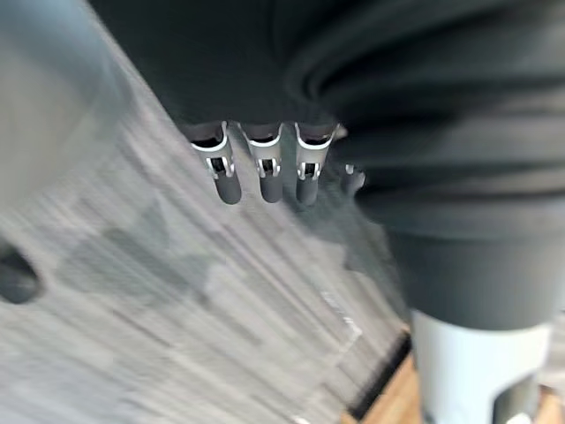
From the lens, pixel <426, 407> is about 8.4 cm away.
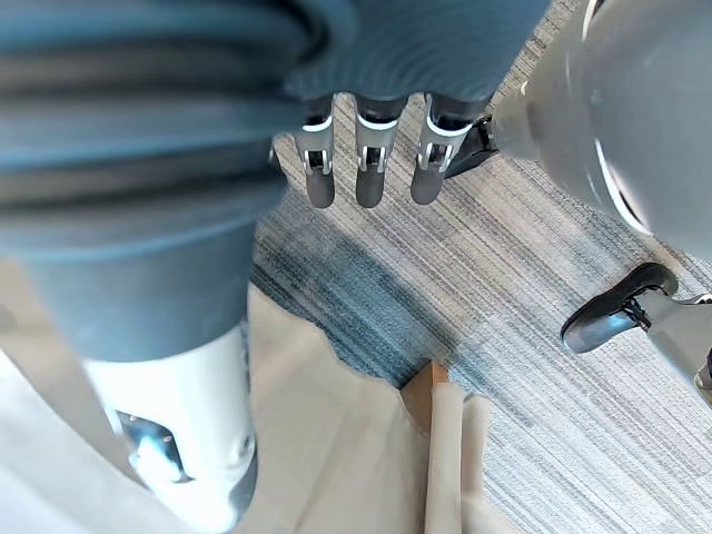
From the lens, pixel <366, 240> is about 61.4 cm away.
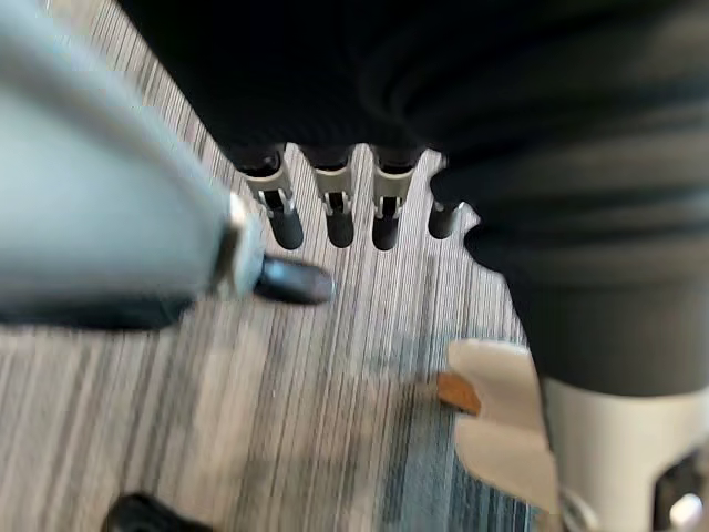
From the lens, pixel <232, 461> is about 44.9 cm away.
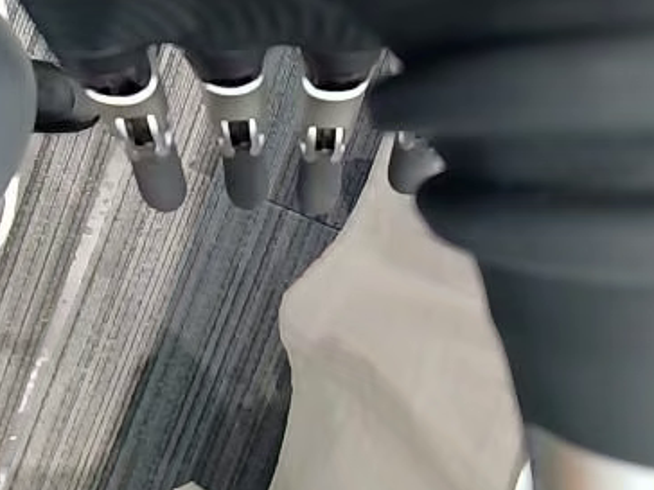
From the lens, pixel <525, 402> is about 7.2 cm away.
